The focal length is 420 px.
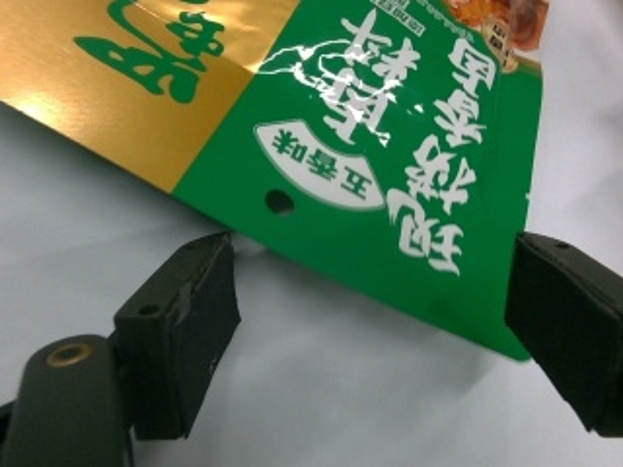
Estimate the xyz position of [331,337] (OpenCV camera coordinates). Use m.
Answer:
(0.006, 0.028, 0.113)

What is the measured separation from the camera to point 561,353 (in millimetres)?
80

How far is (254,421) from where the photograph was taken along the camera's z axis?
0.324 ft

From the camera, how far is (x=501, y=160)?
0.154 m

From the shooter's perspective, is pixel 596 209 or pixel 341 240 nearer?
pixel 341 240

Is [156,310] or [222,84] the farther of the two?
[222,84]

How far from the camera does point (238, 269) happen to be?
10.9cm

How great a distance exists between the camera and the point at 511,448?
0.125 meters

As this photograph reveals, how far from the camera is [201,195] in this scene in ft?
0.344

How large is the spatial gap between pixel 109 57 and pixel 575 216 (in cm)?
17.8

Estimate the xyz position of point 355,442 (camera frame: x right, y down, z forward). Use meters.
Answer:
(0.011, 0.053, 0.106)

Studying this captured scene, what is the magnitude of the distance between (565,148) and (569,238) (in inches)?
1.78

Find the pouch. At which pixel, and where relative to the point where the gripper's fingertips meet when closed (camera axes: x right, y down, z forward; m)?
(357, 154), offset (-0.001, -0.031, 0.014)

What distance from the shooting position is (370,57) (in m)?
0.142

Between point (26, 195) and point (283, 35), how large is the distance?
0.275 ft

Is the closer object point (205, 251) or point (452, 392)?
point (205, 251)

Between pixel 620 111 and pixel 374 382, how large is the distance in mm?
208

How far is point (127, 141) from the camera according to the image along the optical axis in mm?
101
